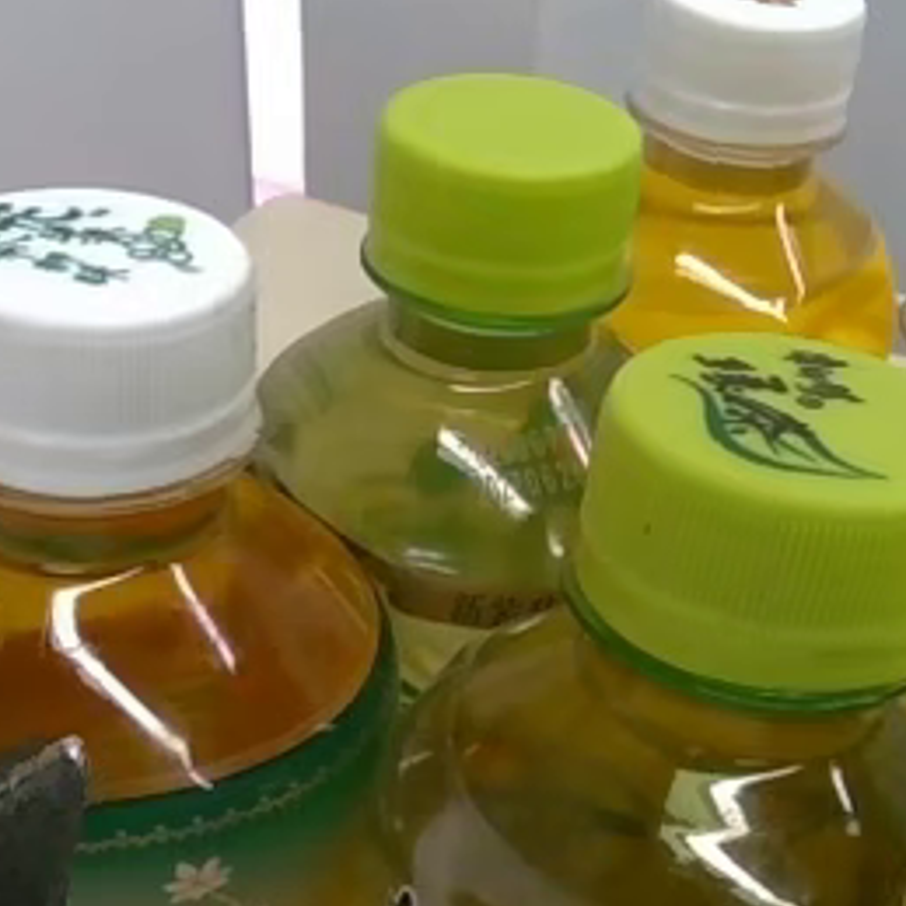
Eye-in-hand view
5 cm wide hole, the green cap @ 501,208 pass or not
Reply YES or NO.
YES
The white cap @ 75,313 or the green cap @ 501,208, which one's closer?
The white cap
